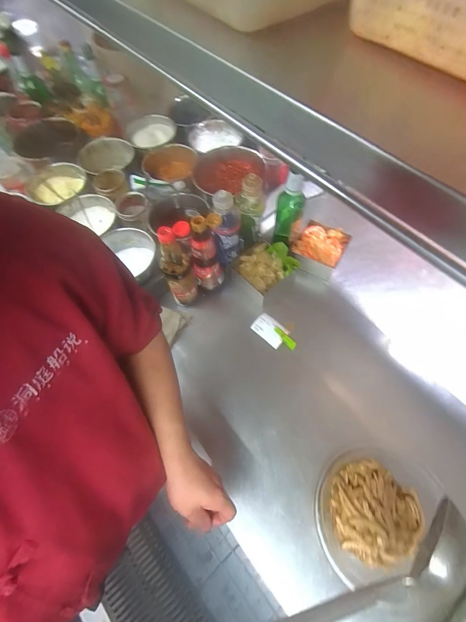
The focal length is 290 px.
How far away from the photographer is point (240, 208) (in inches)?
26.63

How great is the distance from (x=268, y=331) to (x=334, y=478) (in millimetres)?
314

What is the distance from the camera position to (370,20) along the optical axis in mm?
234

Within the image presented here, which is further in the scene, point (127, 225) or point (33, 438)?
point (127, 225)

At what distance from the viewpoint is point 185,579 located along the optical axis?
1130 millimetres

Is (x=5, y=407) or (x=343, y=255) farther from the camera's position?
(x=343, y=255)

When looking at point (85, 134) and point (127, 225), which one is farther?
point (85, 134)

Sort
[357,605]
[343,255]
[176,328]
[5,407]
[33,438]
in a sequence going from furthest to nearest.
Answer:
[343,255], [176,328], [357,605], [33,438], [5,407]

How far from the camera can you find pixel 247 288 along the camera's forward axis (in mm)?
726

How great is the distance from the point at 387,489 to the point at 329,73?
1.918ft

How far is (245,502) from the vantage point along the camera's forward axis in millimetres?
556

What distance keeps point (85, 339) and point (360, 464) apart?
0.494m

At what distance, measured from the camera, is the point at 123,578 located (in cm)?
114.1

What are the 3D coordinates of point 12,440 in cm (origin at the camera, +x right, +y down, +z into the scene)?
(-17.0, 10.0, 22.6)

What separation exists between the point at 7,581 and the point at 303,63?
21.18 inches

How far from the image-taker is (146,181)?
725 millimetres

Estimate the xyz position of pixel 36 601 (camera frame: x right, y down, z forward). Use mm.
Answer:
(-186, 275, 277)

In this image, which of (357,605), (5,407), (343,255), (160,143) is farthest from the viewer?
(160,143)

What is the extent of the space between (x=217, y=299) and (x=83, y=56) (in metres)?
0.898

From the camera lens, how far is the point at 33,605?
0.905 feet

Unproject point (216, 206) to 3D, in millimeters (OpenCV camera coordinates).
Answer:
(-35, -219, 613)

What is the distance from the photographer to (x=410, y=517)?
455 millimetres

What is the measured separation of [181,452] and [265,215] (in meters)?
0.683
